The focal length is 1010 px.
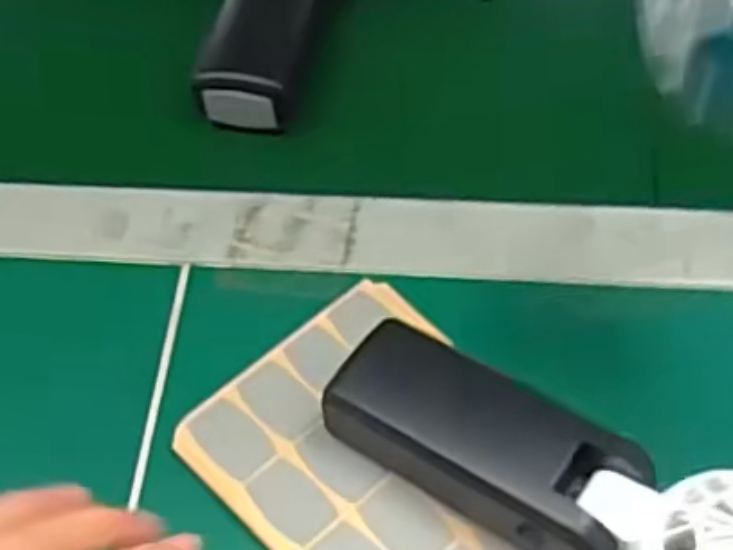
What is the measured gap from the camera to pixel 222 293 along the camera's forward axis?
1.369 feet

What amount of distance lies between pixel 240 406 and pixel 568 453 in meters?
0.125

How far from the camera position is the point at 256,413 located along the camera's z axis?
37.0 centimetres

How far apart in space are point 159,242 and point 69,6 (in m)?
1.485

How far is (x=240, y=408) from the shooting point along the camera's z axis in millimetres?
372

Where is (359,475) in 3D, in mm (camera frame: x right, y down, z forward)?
(-3, 72, 353)

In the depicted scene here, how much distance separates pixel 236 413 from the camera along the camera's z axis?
37.0cm

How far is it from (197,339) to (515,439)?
146 mm

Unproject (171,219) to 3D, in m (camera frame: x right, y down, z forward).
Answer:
(-0.084, -0.022, 0.436)

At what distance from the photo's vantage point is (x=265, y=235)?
0.434m

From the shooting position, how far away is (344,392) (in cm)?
34.1

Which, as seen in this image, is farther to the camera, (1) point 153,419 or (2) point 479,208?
(2) point 479,208

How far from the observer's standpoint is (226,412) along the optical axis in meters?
0.371

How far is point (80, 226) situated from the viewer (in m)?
0.436

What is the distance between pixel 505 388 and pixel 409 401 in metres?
0.032

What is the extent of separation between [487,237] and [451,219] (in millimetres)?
18

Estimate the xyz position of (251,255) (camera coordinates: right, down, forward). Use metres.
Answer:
(-0.049, -0.007, 0.428)

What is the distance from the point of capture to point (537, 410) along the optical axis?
0.327 meters

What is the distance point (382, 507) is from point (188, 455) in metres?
0.075
